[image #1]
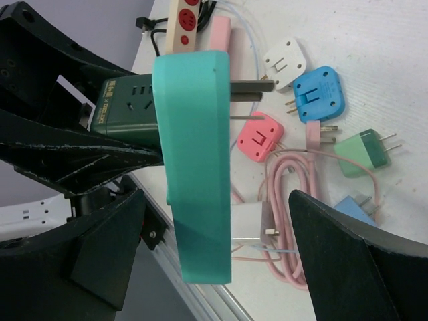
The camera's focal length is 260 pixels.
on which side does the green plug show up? right
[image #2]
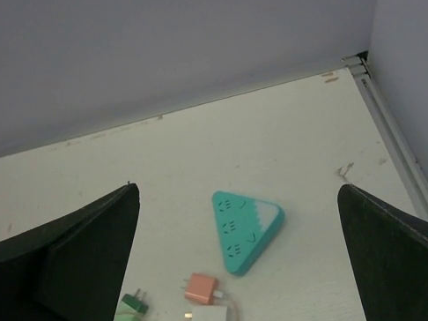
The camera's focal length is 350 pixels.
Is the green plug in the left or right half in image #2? left
